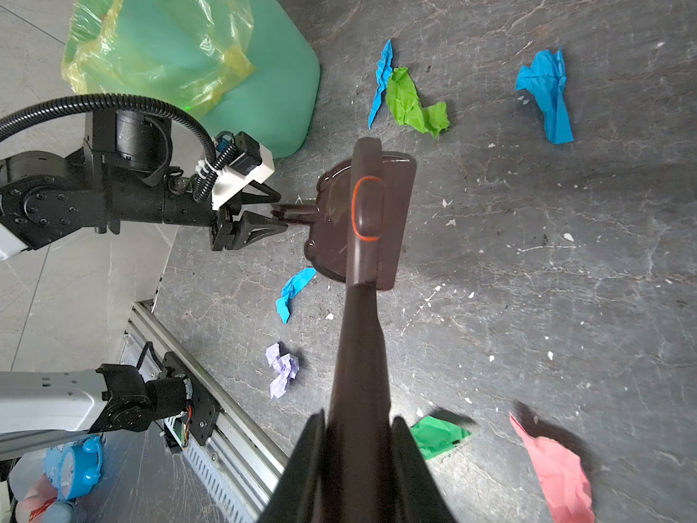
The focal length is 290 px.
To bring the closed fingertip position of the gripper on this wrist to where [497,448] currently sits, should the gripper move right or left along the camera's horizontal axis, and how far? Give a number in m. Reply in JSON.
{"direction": "right", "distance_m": 0.141}

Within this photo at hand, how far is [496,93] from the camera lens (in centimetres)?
33.0

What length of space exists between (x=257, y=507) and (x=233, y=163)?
440mm

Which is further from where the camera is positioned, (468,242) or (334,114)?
(334,114)

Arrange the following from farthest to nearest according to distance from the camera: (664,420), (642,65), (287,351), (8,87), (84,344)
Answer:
(84,344), (8,87), (287,351), (642,65), (664,420)

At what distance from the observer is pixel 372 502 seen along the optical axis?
6.5 centimetres

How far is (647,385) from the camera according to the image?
226 mm

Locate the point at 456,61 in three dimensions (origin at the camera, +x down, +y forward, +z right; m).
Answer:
(-0.236, 0.365, 0.136)

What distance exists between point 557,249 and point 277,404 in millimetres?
403

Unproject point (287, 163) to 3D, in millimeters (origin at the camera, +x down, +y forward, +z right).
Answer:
(-159, 511, -106)

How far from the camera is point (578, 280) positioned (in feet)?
0.855

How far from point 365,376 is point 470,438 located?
0.846ft

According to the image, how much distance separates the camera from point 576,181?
274mm

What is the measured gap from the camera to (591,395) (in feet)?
0.799

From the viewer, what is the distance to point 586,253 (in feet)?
0.856

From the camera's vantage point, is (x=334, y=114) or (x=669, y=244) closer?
(x=669, y=244)

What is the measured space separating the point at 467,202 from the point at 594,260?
129mm

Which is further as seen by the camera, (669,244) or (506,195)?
(506,195)

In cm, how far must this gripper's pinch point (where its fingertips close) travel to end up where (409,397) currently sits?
26.1

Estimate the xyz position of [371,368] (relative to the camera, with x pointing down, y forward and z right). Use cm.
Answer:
(3.5, 10.1, 0.8)

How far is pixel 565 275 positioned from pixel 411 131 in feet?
0.790

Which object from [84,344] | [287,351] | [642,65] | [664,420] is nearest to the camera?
[664,420]

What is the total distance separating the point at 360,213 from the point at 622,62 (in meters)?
0.321

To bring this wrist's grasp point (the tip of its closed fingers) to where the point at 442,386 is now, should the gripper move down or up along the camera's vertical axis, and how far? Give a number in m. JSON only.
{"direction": "down", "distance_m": 0.075}

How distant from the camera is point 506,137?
316mm

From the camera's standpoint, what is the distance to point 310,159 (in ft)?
1.577

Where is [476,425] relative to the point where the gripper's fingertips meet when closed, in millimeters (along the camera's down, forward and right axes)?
(102, 194, 126)
